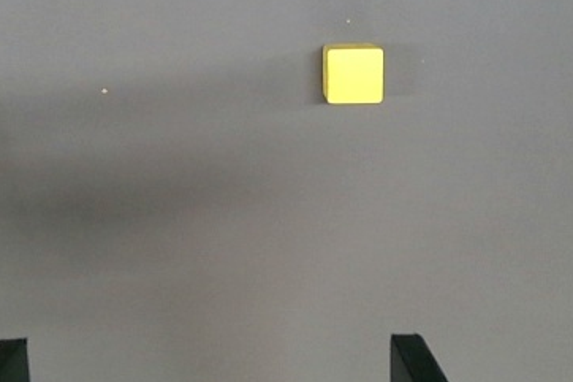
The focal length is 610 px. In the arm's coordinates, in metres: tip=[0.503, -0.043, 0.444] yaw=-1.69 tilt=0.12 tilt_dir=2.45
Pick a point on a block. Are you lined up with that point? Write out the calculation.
Block: at (353, 75)
Going straight down, the gripper lands at: (264, 87)
Gap right in the image ≈ 0.081 m
Gap up in the image ≈ 0.018 m
Image right, in the arm's axes = (cos(yaw), sin(yaw)) = (cos(-1.69), sin(-1.69)) = (-0.119, -0.993)
Image up, in the arm's axes = (-sin(yaw), cos(yaw)) = (0.993, -0.119)
Move = gap right × image right + gap up × image up = 0.081 × (-0.119, -0.993) + 0.018 × (0.993, -0.119) = (0.008, -0.083) m
New position = tip + move = (0.503, -0.043) + (0.008, -0.083) = (0.511, -0.126) m
Length of the move = √(0.008² + (-0.083)²) = 0.083 m
Lined up (within 0.02 m)? 0.083 ≥ 0.02, so no
